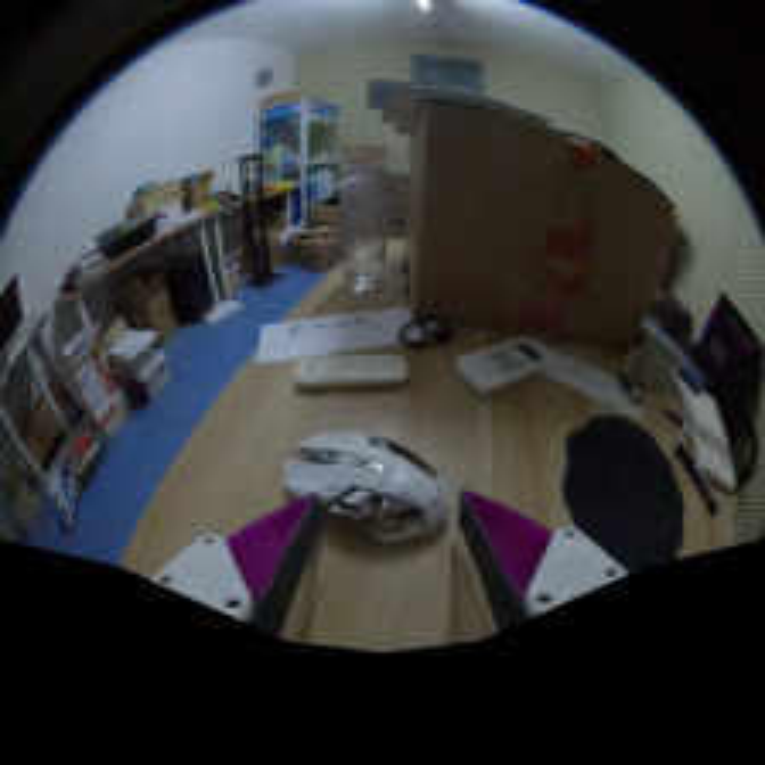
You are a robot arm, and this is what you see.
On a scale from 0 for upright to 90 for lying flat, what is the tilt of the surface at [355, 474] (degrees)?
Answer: 78
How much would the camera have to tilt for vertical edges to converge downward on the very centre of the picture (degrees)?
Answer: 48
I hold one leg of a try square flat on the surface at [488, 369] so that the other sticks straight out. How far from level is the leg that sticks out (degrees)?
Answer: 88
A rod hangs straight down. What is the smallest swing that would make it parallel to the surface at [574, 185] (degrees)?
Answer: 1
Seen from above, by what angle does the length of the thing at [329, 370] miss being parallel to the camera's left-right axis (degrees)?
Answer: 2
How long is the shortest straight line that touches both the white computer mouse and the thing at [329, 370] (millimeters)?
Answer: 86
